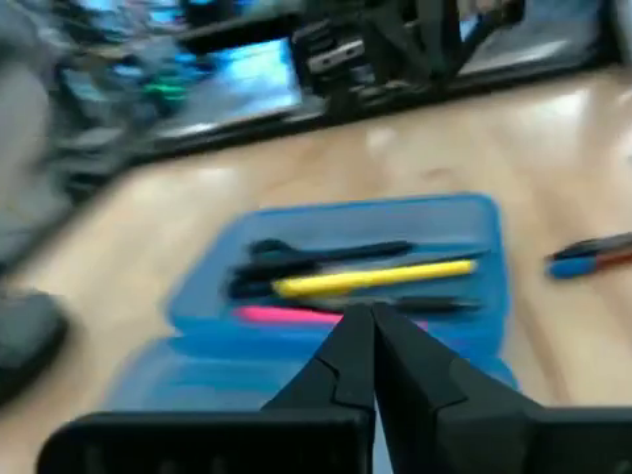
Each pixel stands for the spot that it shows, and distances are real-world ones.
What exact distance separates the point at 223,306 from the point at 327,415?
31.2 cm

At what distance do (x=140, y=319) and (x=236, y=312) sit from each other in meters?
0.094

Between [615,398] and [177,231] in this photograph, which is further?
[177,231]

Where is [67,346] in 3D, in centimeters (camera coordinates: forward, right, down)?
(34.8, -20.1, 8.9)

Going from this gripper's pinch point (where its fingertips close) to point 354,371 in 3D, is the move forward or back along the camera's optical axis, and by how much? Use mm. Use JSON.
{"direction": "back", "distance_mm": 40}

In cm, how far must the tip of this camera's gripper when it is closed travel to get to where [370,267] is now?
22.7

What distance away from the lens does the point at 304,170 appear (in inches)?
21.42

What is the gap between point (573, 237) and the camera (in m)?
0.310

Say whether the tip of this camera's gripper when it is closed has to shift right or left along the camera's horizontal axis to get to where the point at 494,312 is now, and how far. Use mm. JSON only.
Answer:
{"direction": "right", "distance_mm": 97}

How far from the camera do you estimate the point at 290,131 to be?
0.670 m

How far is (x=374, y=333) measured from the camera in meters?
0.086

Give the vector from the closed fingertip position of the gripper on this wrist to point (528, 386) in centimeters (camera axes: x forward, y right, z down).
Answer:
(11.8, 10.3, 6.1)

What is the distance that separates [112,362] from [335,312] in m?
0.171

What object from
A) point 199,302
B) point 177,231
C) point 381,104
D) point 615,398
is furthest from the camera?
point 381,104

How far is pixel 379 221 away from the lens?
0.355m

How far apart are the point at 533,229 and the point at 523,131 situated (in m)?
0.209

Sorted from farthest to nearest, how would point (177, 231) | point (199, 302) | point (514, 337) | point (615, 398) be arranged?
point (177, 231) > point (199, 302) > point (514, 337) > point (615, 398)

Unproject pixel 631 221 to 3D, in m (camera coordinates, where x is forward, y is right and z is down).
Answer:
(0.309, 0.235, -0.011)

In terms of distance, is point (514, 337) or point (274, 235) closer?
point (514, 337)

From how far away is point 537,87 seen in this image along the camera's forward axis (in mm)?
599

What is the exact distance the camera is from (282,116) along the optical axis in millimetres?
682

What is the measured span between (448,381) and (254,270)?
0.951 feet

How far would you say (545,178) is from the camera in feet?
1.277

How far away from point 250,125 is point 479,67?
368mm

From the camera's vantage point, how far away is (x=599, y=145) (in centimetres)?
41.6

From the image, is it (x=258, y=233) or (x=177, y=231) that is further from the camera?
(x=177, y=231)

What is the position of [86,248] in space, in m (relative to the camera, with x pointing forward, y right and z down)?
(0.499, -0.267, 0.013)
